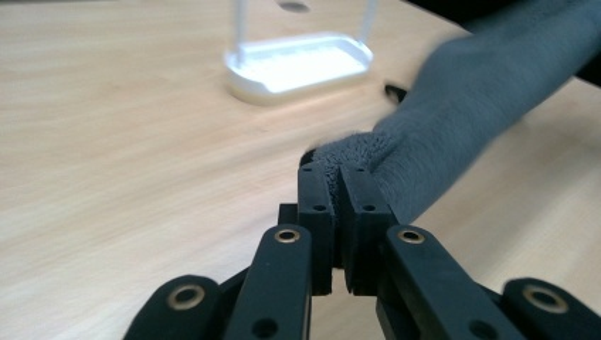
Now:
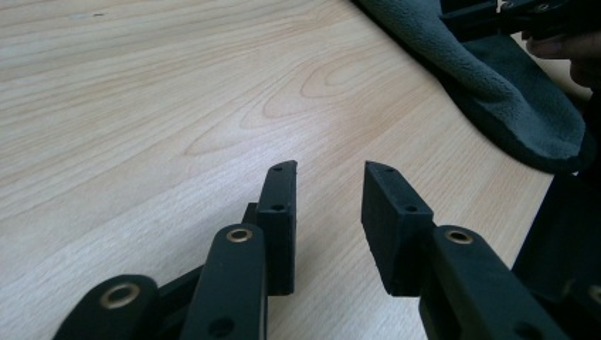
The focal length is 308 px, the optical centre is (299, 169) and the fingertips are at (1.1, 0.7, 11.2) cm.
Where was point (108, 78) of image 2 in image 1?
[273, 175]
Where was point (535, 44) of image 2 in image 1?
out of view
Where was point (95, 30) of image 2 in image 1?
[263, 141]
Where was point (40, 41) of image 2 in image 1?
[234, 151]
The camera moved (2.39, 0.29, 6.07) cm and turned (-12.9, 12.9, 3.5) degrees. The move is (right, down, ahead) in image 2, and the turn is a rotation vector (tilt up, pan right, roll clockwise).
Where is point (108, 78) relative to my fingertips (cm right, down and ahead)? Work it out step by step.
Match in image 1: (273, 175)
Lens distortion: small
Without the rotation = (273, 175) rotated by (12.9, -12.9, -3.5) degrees = (197, 107)
Shift in x = 197 - 108 = 89 px
Pixels from centre = 197 - 299 = -102 px
Depth = (focal length * move right - pixels from centre * move ahead) / shift = (308 * 2.39 - (-102) * 6.07) / 89 = (736.12 - (-619.14)) / 89 = 1355.26 / 89 = 15.2 cm
Right of the camera = (x - centre x) * depth / focal length = (108 - 299) * 15.2 / 308 = -9.4 cm
Down from the camera = (y - centre y) * depth / focal length = (78 - 169) * 15.2 / 308 = -4.5 cm
Offset = (right, down, depth) - fingertips = (-9.4, -4.5, 15.2) - (1.1, 0.7, 11.2) = (-10.5, -5.2, 4.0) cm
If I closed now, would that point be between the fingertips? no
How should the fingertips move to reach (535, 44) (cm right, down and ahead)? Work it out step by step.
Match in image 1: out of view, so can't triangulate
Depth by eye: about 23.5 cm
Right of the camera: about 18.2 cm
Down from the camera: about -9.7 cm
Offset = (right, down, depth) - fingertips = (18.2, -9.7, 23.5) - (1.1, 0.7, 11.2) = (17.1, -10.4, 12.3) cm
If I closed now, would that point be between the fingertips? no
